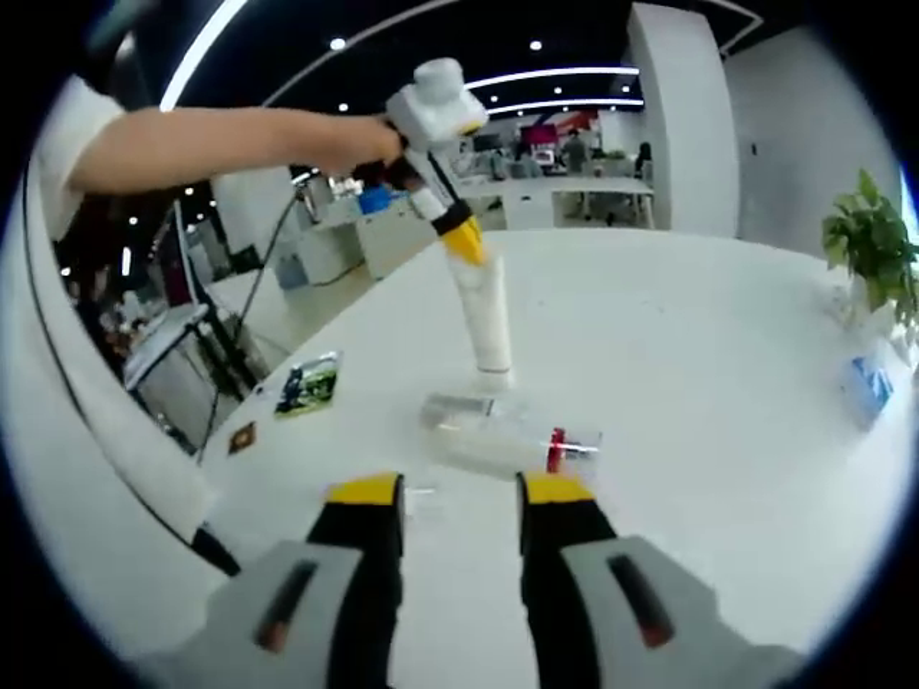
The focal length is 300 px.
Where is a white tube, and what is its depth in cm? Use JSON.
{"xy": [480, 283], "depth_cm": 30.1}
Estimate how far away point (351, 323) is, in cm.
64.9
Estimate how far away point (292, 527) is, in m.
0.25
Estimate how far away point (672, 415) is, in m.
0.27
